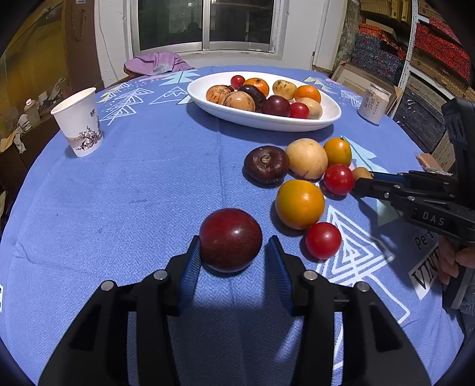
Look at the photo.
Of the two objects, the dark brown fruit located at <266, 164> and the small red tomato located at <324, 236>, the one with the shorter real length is the small red tomato.
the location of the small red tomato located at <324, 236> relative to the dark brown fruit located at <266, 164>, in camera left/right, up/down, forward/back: 0.033 m to the right, 0.056 m down and 0.047 m back
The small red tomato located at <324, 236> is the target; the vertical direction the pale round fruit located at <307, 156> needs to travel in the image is down.
